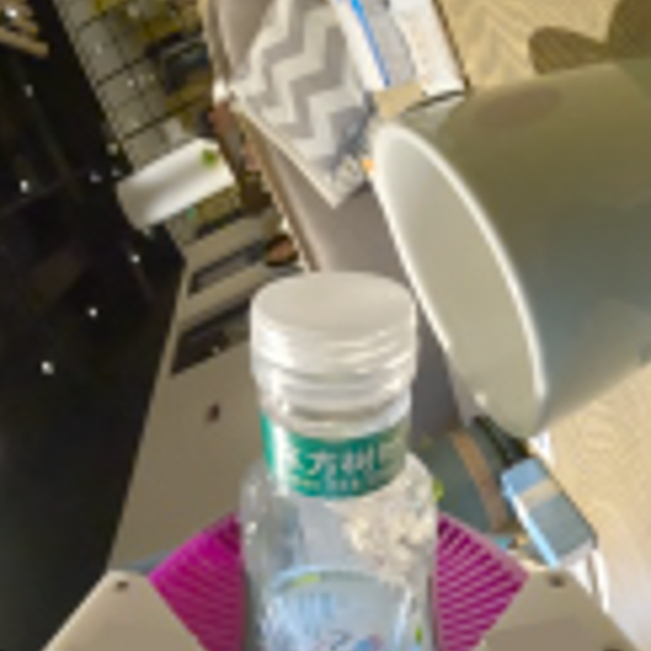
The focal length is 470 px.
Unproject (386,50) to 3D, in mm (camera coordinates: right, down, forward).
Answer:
(41, -188, 277)

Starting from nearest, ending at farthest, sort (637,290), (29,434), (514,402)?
1. (637,290)
2. (514,402)
3. (29,434)

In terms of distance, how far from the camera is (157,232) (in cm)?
595.3

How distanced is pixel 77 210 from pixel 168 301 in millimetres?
1562

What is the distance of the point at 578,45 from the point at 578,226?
11.7cm

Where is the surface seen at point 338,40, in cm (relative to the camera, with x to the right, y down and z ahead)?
(2.5, -61.4, 86.8)

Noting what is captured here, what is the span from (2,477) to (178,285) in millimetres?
3964

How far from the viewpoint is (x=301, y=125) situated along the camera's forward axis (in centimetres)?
105.2

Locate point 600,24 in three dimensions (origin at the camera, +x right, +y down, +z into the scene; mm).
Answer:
(95, -106, 115)

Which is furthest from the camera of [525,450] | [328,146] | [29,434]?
[29,434]

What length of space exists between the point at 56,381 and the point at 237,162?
2587 mm

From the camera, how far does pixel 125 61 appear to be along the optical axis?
4.943m

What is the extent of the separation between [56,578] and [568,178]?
2836 millimetres

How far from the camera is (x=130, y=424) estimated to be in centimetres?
326.3

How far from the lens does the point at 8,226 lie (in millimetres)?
3534

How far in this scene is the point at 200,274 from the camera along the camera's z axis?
6.172 metres

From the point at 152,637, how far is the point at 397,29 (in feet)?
1.103

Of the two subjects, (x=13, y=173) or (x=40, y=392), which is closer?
(x=40, y=392)

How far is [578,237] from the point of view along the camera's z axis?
2.91 inches

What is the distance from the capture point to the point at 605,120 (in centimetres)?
7.9

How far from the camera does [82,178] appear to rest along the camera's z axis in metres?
4.611

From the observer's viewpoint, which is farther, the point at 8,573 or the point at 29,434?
the point at 29,434

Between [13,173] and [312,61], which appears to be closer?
[312,61]
